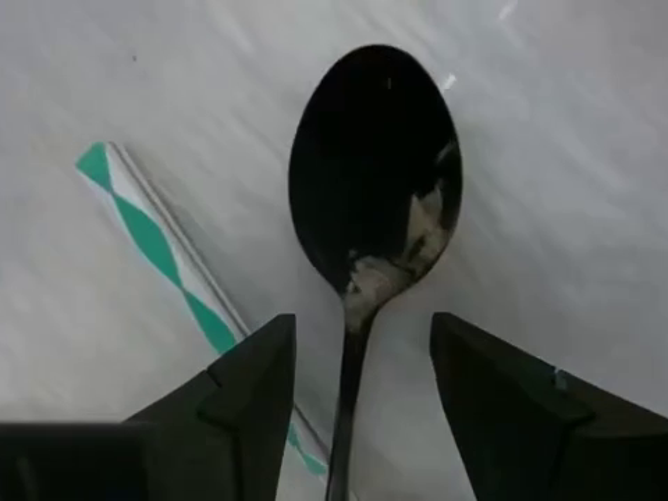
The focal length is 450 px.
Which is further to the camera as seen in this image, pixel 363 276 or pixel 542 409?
pixel 363 276

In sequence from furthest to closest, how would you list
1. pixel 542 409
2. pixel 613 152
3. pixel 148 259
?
pixel 148 259
pixel 613 152
pixel 542 409

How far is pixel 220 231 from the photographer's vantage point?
0.386ft

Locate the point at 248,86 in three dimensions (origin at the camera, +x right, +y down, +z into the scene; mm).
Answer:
(-21, -40, 111)

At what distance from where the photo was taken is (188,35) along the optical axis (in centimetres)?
11.1

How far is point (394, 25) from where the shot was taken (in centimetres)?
10.3

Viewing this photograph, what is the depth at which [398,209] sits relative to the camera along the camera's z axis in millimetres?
100

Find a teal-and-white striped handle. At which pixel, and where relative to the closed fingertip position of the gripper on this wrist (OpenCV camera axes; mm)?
(163, 265), offset (-53, -15, 10)

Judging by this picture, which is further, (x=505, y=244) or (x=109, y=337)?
(x=109, y=337)

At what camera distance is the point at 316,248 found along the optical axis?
105 millimetres

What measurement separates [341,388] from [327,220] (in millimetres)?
44

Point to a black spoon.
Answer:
[376, 166]

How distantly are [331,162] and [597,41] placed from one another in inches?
2.42

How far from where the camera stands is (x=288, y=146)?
0.365ft

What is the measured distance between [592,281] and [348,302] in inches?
2.19

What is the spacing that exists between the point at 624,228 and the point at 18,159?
15.8cm

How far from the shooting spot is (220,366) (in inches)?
2.92

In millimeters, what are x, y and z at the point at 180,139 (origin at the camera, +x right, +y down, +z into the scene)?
(-40, -29, 116)

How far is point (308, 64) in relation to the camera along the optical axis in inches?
4.23
